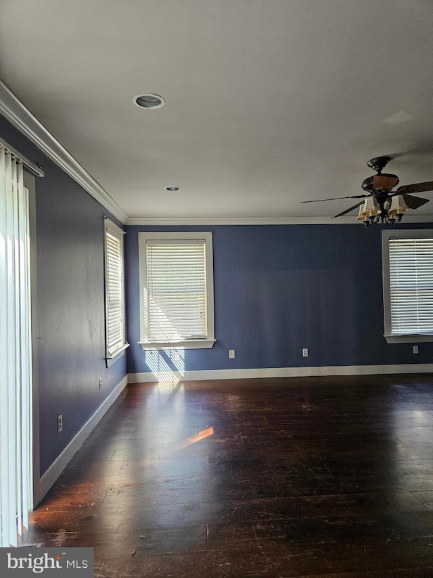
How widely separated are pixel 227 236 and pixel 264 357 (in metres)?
1.98

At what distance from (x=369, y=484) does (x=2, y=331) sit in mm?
2486

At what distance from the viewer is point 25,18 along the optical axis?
1327 mm

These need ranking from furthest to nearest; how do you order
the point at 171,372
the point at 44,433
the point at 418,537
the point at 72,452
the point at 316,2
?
the point at 171,372
the point at 72,452
the point at 44,433
the point at 418,537
the point at 316,2

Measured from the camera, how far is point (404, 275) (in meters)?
5.36

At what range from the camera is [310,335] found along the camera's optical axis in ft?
17.3

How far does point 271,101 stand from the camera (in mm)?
1947

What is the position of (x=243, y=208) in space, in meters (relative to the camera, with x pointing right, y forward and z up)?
(0.37, 4.61, 1.11)

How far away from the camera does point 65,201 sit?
2.77m

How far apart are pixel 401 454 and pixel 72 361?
111 inches

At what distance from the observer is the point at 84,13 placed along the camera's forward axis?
1308mm

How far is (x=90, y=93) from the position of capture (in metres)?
1.84

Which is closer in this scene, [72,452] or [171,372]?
[72,452]

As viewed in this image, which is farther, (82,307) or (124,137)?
(82,307)

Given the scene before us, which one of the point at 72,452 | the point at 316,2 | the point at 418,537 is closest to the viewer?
the point at 316,2

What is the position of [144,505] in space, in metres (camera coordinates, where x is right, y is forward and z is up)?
(-0.46, 2.12, -1.37)

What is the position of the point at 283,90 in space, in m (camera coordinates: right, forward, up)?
(0.37, 1.83, 1.08)

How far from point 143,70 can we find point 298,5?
77cm

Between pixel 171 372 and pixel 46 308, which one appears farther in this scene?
pixel 171 372

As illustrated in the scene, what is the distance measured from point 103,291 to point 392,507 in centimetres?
324

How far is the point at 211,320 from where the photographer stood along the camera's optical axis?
517cm

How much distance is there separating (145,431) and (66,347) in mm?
1198

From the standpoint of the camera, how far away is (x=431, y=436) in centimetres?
306
